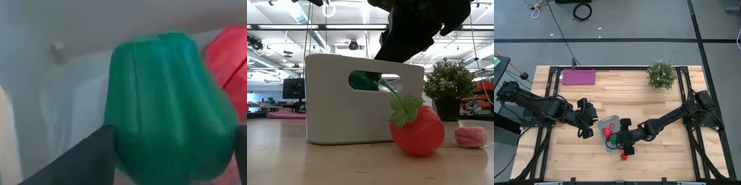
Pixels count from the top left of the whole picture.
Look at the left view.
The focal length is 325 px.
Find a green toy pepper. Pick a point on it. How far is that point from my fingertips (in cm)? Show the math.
Where the fingertips would meet: at (181, 135), depth ≈ 10.9 cm
Green toy pepper: at (167, 107), depth ≈ 10.3 cm
Forward = object depth − fingertip depth = 10.3 − 10.9 = -0.6 cm
Right of the fingertips ≈ -0.5 cm
Down from the fingertips ≈ -1.0 cm
Straight-line distance = √(forward² + right² + down²) = √((-0.6)² + (-0.5)² + (-1.0)²) = 1.3 cm
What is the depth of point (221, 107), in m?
0.106
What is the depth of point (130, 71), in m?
0.113
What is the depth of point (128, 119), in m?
0.105
